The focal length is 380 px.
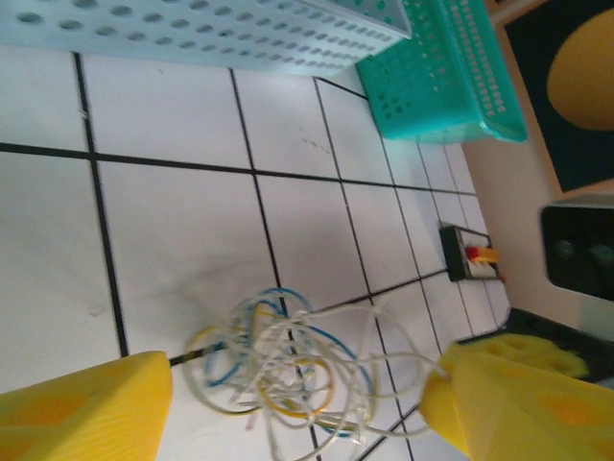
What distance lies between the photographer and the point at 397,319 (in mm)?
336

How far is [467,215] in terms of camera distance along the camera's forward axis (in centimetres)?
56.2

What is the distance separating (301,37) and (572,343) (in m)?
0.225

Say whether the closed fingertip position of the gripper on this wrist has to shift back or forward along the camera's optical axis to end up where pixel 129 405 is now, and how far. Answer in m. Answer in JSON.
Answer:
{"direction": "back", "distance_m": 0.019}

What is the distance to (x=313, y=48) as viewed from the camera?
26.6 cm

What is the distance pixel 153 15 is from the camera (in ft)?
0.553

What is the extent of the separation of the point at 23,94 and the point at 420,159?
0.416m

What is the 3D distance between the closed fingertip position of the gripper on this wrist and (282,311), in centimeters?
14.1

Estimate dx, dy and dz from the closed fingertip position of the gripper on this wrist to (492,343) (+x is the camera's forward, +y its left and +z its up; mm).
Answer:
(71, -81, -14)

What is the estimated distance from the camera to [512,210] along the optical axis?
0.652m

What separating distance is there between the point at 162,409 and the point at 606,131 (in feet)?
2.353

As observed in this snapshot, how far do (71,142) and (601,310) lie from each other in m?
0.252

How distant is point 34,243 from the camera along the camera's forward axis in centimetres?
14.8

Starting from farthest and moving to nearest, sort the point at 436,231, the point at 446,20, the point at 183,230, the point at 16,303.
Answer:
the point at 436,231 → the point at 446,20 → the point at 183,230 → the point at 16,303

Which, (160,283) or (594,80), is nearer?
(160,283)

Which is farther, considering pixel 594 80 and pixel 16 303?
pixel 594 80

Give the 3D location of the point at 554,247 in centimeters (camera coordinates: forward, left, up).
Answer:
(17.8, -11.8, -0.7)

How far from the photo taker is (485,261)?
50.4cm

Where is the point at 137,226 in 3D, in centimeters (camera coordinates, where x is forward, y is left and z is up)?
(18.1, 8.0, 0.3)

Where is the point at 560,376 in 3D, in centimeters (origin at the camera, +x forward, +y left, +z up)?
(7.7, -5.2, -2.9)

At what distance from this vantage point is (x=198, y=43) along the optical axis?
0.678 feet

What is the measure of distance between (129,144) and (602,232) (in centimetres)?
21.9

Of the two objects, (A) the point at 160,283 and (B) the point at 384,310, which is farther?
(B) the point at 384,310

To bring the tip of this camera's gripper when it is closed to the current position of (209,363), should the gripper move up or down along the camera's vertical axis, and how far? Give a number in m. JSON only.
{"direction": "down", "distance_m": 0.031}

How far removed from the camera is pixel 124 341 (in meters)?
0.163

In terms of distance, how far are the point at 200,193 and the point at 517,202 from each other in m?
0.607

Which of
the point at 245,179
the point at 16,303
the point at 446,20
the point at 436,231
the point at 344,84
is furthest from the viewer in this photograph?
the point at 436,231
